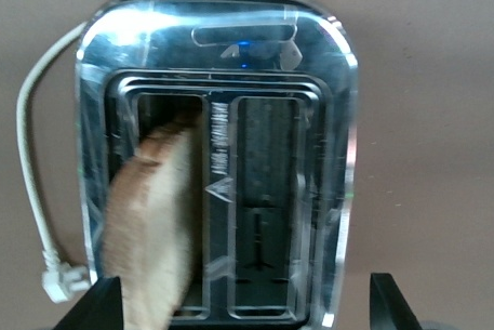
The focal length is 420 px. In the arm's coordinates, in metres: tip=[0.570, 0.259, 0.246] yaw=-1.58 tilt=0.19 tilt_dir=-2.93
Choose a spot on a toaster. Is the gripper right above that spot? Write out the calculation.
Toaster: pixel (216, 176)
Going straight down, the gripper lands at: (250, 189)
Error right in the image ≈ -0.018 m
Error up in the image ≈ 0.016 m
Image right, in the arm's axes = (cos(yaw), sin(yaw)) = (cos(-1.58), sin(-1.58)) = (-0.009, -1.000)
Image up, in the arm's axes = (-sin(yaw), cos(yaw)) = (1.000, -0.009)
Move = error right × image right + error up × image up = -0.018 × (-0.009, -1.000) + 0.016 × (1.000, -0.009) = (0.016, 0.018) m
New position = tip + move = (0.570, 0.259) + (0.016, 0.018) = (0.586, 0.277) m
Length of the move = √(0.016² + 0.018²) = 0.024 m
Lined up (within 0.02 m)? 0.024 ≥ 0.02, so no
